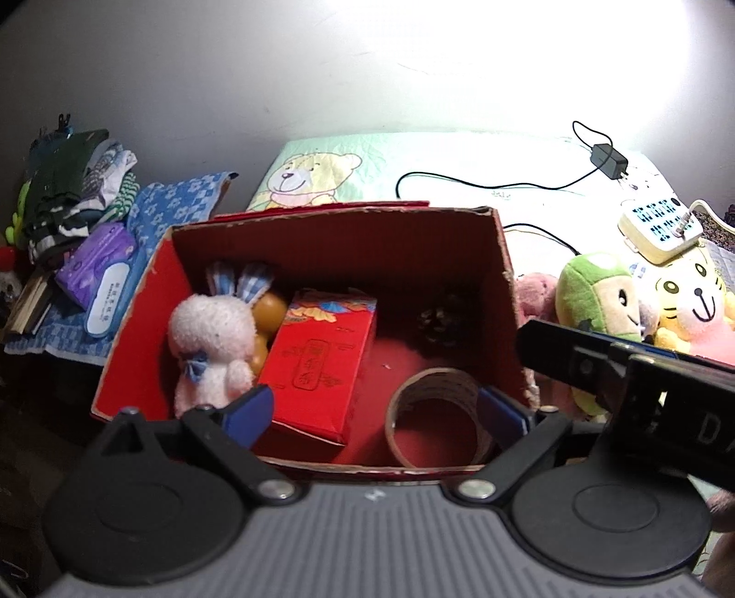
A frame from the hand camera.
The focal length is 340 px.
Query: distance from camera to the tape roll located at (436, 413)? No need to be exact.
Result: 11 in
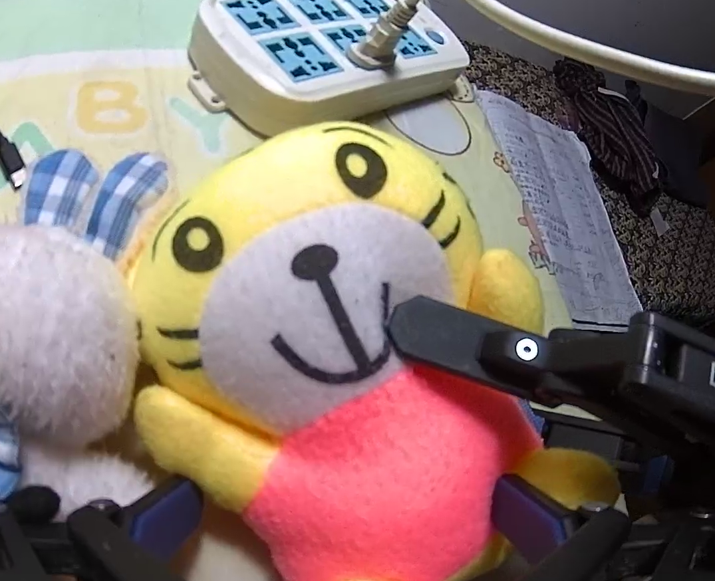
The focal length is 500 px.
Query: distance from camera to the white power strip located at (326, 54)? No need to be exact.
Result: 9 in
